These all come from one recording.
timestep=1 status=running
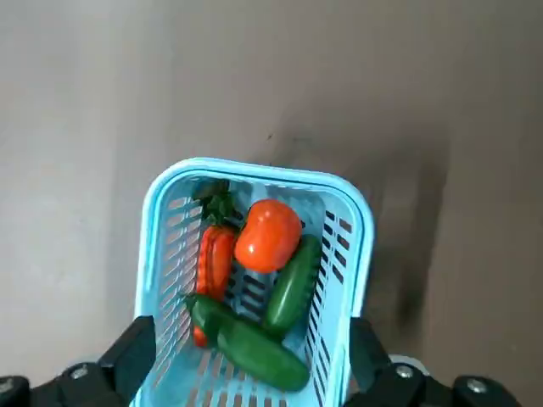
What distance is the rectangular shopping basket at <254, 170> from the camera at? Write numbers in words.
Twenty-seven centimetres.

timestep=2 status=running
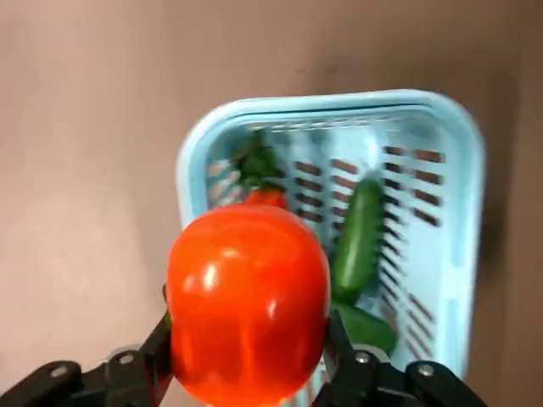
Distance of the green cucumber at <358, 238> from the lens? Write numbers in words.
Thirty-four centimetres.

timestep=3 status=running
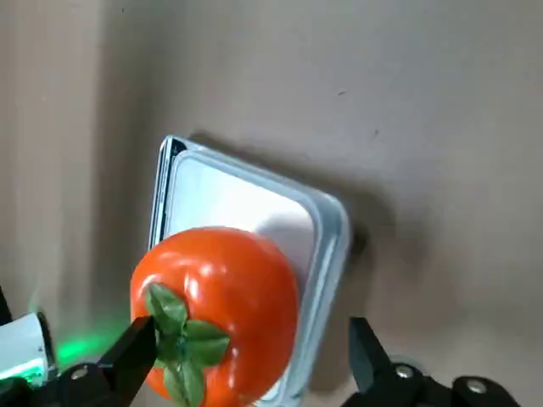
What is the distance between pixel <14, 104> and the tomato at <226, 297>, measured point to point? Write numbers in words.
Ninety centimetres.

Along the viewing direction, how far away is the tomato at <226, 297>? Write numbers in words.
Fourteen centimetres.

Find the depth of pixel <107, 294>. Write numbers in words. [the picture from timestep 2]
Forty centimetres.

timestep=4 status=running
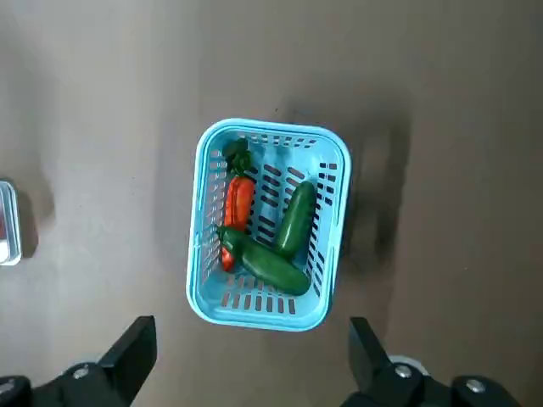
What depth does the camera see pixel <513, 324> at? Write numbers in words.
Sixty-one centimetres.

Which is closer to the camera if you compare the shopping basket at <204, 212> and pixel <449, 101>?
The shopping basket at <204, 212>.

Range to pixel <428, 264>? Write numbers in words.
Sixty centimetres.

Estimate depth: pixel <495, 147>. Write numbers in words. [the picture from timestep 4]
Fifty-seven centimetres.

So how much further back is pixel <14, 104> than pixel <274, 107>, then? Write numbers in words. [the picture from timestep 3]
Fifty-four centimetres.

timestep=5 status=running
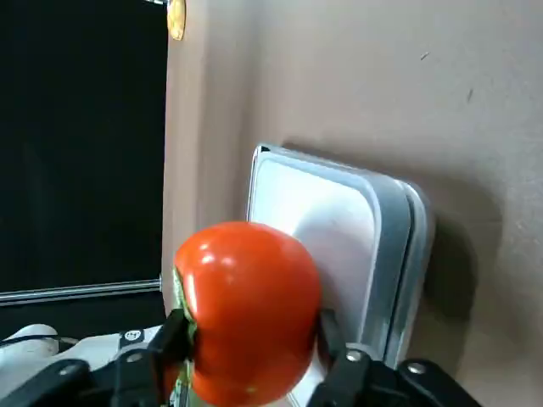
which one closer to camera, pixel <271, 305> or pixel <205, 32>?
Pixel <271, 305>.

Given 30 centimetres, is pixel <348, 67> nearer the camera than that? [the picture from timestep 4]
No.

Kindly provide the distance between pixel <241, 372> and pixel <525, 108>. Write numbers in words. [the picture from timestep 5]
Fourteen centimetres.

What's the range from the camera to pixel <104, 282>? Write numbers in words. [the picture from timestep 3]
Forty-seven centimetres.

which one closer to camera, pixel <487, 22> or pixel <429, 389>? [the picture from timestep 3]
Pixel <429, 389>.

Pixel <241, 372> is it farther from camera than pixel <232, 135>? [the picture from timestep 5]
No.

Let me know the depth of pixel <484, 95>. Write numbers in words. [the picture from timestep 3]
Fifteen centimetres.

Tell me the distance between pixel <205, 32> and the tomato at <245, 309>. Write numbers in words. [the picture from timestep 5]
Fifty-nine centimetres.

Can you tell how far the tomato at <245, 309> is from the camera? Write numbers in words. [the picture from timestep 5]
Thirteen centimetres.

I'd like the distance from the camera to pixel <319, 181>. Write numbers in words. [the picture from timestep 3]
Twenty-one centimetres.

